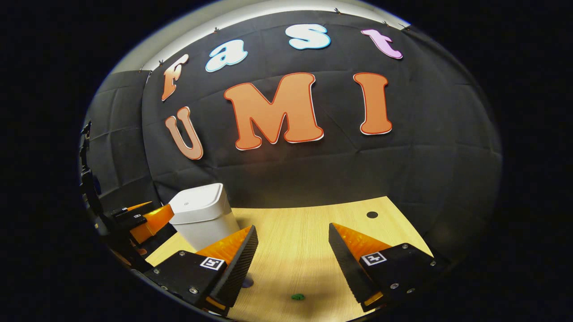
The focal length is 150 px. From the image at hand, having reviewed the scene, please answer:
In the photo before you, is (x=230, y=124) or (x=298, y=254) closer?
(x=298, y=254)

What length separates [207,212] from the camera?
286 millimetres

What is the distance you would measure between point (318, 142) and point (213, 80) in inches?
19.03

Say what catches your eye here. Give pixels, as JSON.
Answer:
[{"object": "small green scrap", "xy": [297, 296]}]

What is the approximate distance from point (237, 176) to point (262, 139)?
209 millimetres

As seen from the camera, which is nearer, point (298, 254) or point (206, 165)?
point (298, 254)

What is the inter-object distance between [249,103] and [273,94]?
0.284ft

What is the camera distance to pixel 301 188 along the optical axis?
1.772ft

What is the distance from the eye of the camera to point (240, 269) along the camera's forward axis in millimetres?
76

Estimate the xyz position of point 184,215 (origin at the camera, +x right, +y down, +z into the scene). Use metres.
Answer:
(-0.251, 0.141, 0.267)

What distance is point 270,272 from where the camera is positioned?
0.286 m

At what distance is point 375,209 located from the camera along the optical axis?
0.456 meters

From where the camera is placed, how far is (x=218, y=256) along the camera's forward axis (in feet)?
0.257

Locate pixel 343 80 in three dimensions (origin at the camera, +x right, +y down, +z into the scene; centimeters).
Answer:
(18.3, -30.7, 36.2)

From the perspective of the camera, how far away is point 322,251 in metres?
0.337

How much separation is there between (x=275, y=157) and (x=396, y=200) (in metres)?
0.585

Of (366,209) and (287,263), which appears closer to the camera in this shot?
(287,263)

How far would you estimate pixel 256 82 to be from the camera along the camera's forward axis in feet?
1.310
